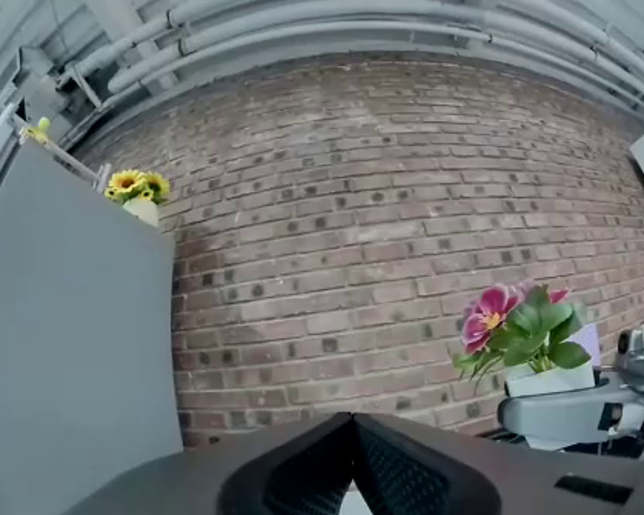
Report the depth value at the surface at (314, 174).
About 767 mm.
Which is the more faraway one, the surface at (426, 185) or the surface at (249, 398)?
The surface at (426, 185).
In this picture, how far from the camera is the surface at (348, 511)?
About 345 mm.
What's the distance to the surface at (271, 314) from the camera position?
About 623 mm.
The surface at (554, 169) vs the surface at (343, 372), which is nearer the lens?
The surface at (343, 372).
